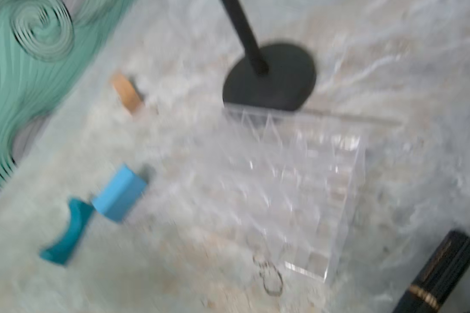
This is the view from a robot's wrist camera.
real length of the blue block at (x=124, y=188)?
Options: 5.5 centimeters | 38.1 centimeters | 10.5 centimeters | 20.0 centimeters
5.5 centimeters
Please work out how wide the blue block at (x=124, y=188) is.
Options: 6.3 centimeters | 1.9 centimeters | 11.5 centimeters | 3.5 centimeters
3.5 centimeters
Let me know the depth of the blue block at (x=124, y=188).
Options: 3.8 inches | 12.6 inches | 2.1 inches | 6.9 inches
12.6 inches
